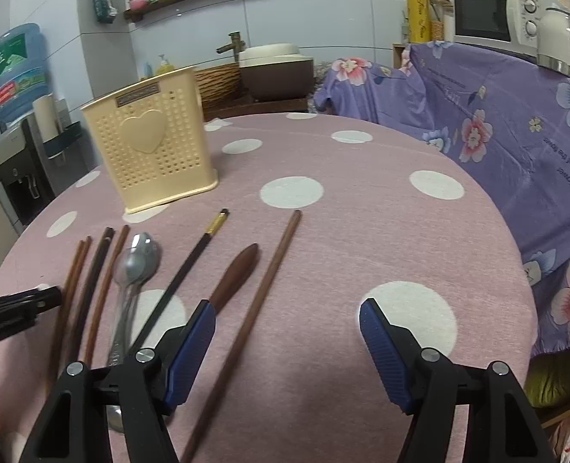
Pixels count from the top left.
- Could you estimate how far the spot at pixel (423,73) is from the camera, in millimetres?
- Approximately 781 mm.
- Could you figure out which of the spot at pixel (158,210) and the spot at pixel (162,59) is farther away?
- The spot at pixel (162,59).
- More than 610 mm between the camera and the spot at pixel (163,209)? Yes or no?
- No.
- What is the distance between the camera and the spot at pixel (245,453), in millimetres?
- Approximately 98 mm.
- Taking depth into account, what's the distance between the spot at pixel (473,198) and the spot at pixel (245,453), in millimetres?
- Approximately 321 mm.
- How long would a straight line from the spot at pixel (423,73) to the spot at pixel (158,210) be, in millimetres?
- Approximately 1028 mm.
